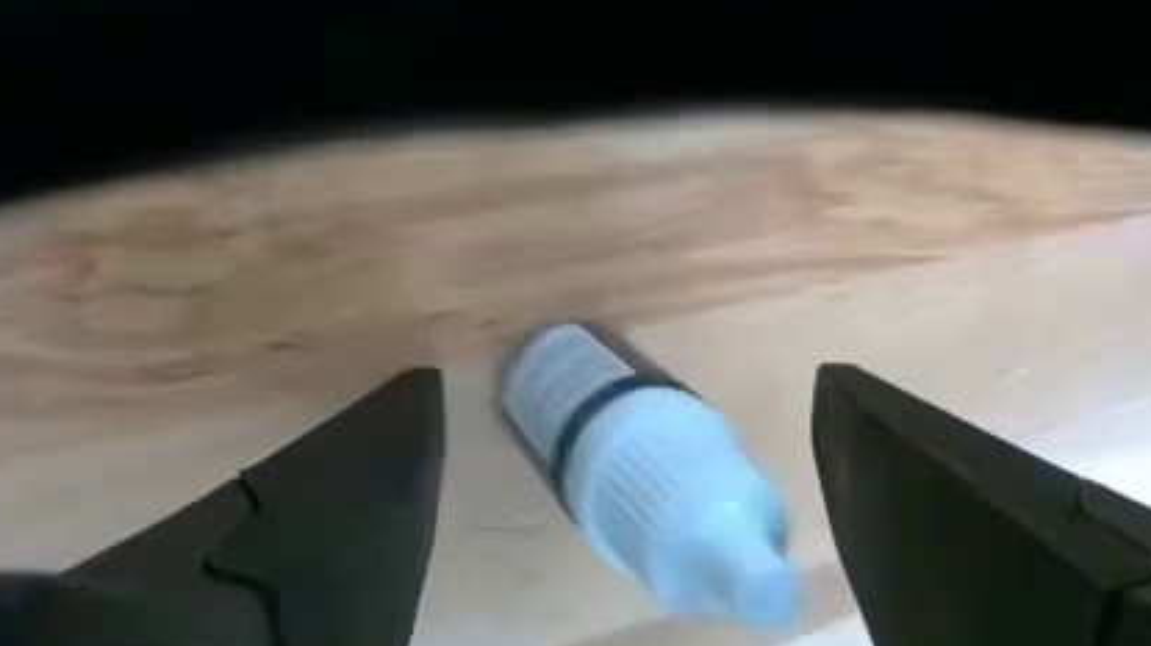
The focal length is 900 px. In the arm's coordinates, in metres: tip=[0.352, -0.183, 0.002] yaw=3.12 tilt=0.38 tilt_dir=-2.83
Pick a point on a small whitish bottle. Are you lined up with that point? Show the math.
Small whitish bottle: at (678, 511)
Going straight down, the gripper lands at: (636, 412)
Error right in the picture ≈ -0.010 m (measured in the arm's xy plane; from this camera angle, the point appears right of the landing spot)
Error up in the picture ≈ 0.004 m
Picture right, in the arm's axes = (cos(yaw), sin(yaw)) = (cos(3.12), sin(3.12)) = (-1.000, 0.022)
Picture up, in the arm's axes = (-sin(yaw), cos(yaw)) = (-0.022, -1.000)
Move = error right * picture right + error up * picture up = -0.010 * (-1.000, 0.022) + 0.004 * (-0.022, -1.000) = (0.010, -0.004) m
New position = tip + move = (0.352, -0.183) + (0.010, -0.004) = (0.362, -0.187) m
Length of the move = sqrt(0.010^2 + (-0.004)^2) = 0.011 m
Lined up (within 0.02 m)? 0.011 < 0.02, so yes
